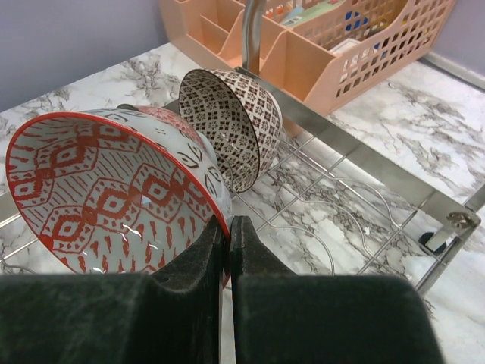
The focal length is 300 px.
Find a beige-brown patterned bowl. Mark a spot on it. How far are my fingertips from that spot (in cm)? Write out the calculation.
Where the fingertips would meet: pixel (230, 220), depth ≈ 14.9 cm
Beige-brown patterned bowl: pixel (226, 106), depth ≈ 29.5 cm
Forward = object depth - fingertip depth = 29.5 - 14.9 = 14.6 cm
Right of the fingertips ≈ -1.1 cm
Down from the fingertips ≈ -9.4 cm
Distance = sqrt(forward^2 + right^2 + down^2) = sqrt(14.6^2 + (-1.1)^2 + (-9.4)^2) = 17.4 cm
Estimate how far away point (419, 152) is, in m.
0.362
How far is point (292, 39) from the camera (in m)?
0.369
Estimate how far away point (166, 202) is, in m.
0.170
